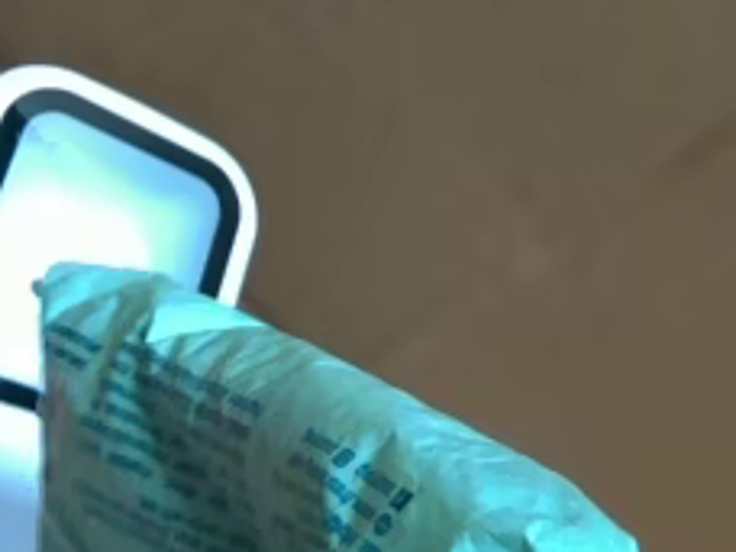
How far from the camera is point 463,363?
402mm

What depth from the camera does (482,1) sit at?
31.3cm

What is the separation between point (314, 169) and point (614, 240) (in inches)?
4.26

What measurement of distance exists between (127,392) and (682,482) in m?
0.32

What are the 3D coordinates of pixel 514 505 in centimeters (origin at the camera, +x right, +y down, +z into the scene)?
(1.2, 1.9, 8.5)

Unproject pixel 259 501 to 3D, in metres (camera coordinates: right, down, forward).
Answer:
(-0.010, 0.022, 0.103)

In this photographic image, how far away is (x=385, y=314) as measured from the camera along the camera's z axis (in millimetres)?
402

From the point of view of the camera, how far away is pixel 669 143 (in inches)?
12.42

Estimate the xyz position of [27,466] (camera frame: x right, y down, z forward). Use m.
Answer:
(-0.086, 0.049, 0.272)

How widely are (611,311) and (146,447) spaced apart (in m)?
0.27

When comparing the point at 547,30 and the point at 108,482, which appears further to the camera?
the point at 547,30

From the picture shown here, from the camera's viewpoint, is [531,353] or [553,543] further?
[531,353]

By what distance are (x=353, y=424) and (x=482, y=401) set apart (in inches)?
12.49

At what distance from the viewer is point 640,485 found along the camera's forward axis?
0.40 metres

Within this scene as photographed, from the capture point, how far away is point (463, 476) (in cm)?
8.9

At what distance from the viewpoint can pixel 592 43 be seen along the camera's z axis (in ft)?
1.01

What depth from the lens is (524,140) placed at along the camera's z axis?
0.34m

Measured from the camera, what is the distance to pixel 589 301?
0.36m

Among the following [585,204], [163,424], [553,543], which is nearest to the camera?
[553,543]

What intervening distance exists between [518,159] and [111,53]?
151 mm

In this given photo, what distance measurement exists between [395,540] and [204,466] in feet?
0.11

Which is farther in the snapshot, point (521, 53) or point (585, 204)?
point (585, 204)

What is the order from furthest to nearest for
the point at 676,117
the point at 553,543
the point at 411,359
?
the point at 411,359 → the point at 676,117 → the point at 553,543
